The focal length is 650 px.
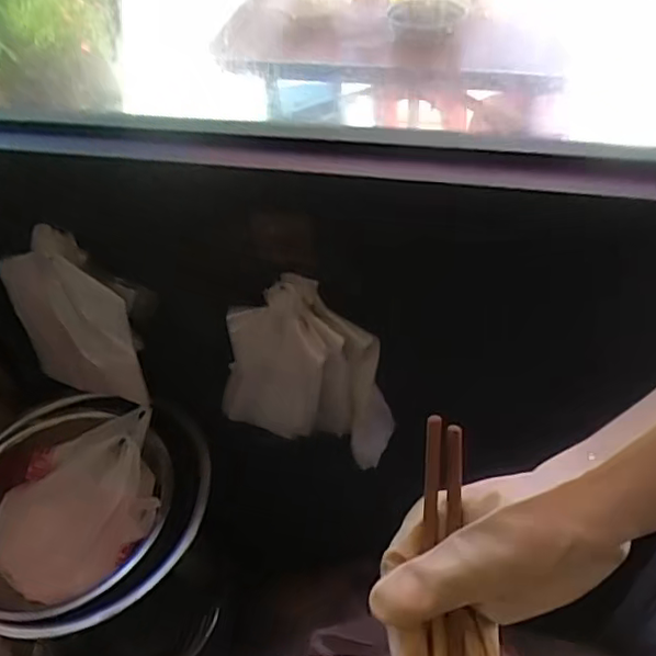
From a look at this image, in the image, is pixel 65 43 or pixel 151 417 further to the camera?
pixel 65 43

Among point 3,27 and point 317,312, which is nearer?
point 317,312

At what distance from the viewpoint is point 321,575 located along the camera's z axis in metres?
1.074

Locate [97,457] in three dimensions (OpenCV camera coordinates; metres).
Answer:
(-0.324, 0.182, 0.920)

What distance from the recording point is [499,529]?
31.2cm

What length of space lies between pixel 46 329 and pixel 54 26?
169.7 cm

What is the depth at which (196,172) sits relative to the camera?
63.2 cm

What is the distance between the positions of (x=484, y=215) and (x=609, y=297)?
0.886 feet

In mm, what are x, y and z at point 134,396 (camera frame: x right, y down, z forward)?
(-263, 93, 892)

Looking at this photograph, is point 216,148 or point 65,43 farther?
point 65,43

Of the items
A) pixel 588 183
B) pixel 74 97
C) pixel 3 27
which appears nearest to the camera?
pixel 588 183

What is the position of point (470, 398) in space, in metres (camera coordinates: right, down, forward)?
(0.202, 0.100, 0.925)

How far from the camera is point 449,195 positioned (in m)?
0.571

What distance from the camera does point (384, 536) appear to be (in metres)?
1.060

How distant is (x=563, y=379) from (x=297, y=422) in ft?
1.212

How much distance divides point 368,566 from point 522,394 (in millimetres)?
407

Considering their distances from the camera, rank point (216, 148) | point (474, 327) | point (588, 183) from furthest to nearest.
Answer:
point (474, 327) → point (216, 148) → point (588, 183)

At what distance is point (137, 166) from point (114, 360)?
0.301 m

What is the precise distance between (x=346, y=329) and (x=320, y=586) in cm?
54.9

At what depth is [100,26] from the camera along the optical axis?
2373 millimetres

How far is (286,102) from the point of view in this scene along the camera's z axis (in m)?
1.722

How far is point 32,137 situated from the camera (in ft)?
2.218

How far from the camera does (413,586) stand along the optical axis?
319mm
